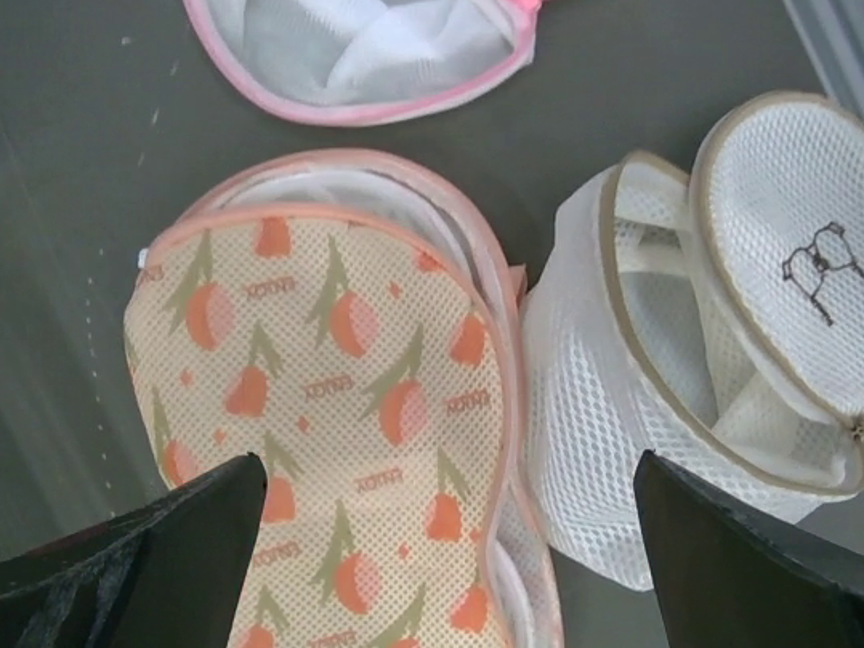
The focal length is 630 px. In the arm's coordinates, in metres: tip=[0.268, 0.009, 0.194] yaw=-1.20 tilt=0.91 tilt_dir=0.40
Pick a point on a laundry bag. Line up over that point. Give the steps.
Laundry bag: pixel (733, 319)
Spot straight below the gripper: (461, 439)
Offset right in the picture ≈ 0.110 m
Offset up in the picture ≈ 0.051 m
Picture right, in the arm's axes = (cos(yaw), sin(yaw)) = (cos(-1.20), sin(-1.20)) = (0.362, -0.932)
Picture up, in the arm's axes = (-sin(yaw), cos(yaw)) = (0.932, 0.362)
Move = offset right × picture right + offset up × picture up = 0.110 × (0.362, -0.932) + 0.051 × (0.932, 0.362) = (0.087, -0.084) m
Target = tip + move = (0.268, 0.009) + (0.087, -0.084) = (0.355, -0.075) m
Length of the move = √(0.087² + (-0.084)²) = 0.121 m
Lined up already (within 0.02 m)? 0.121 ≥ 0.02, so no
